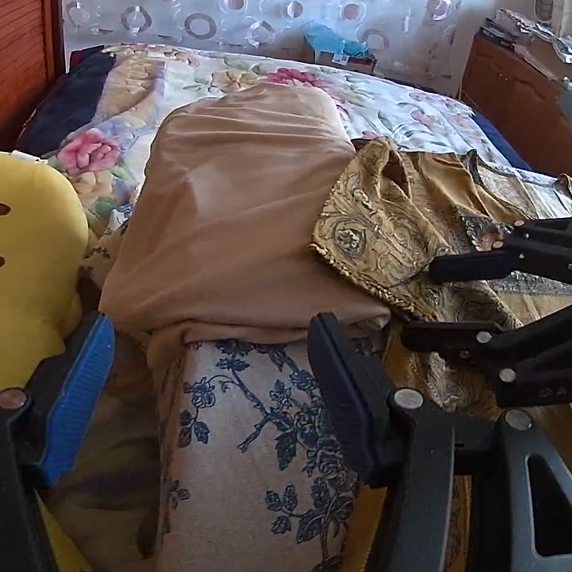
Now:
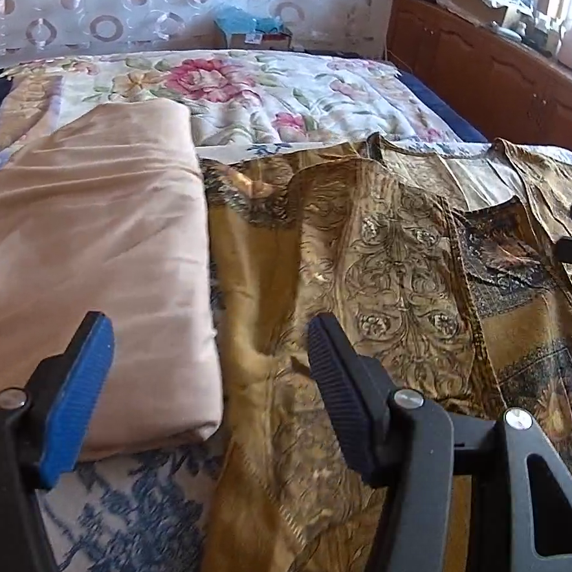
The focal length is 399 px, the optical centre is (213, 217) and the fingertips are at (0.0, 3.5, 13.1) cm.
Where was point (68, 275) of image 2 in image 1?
[262, 202]
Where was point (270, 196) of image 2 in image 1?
[398, 181]
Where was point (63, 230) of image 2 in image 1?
[254, 168]
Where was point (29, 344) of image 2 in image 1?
[233, 248]
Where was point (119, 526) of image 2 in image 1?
[305, 400]
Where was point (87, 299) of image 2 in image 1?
[277, 222]
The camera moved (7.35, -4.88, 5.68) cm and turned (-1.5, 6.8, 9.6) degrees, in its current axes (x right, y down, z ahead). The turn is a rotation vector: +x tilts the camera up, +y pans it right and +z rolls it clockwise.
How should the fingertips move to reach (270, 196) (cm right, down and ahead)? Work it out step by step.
Same point in image 1: (398, 181)
Lens distortion: too large to triangulate
Depth ~ 26.8 cm
Right of the camera = (x - centre x) * depth / focal length = (270 - 213) * 26.8 / 399 = 3.8 cm
Down from the camera = (y - centre y) * depth / focal length = (196 - 217) * 26.8 / 399 = -1.4 cm
Offset = (right, down, depth) - fingertips = (3.8, -1.4, 26.8) - (0.0, 3.5, 13.1) = (3.8, -4.9, 13.7) cm
Is that point where the fingertips would close? no
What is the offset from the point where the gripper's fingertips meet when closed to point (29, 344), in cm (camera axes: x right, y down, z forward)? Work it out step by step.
Same point in image 1: (233, 248)
Lens distortion: too large to triangulate
Depth ~ 16.1 cm
Right of the camera ~ -8.4 cm
Down from the camera ~ 5.8 cm
Offset = (right, down, depth) - fingertips = (-8.4, 5.8, 16.1) - (0.0, 3.5, 13.1) = (-8.4, 2.3, 3.0) cm
Is that point where the fingertips would close? no
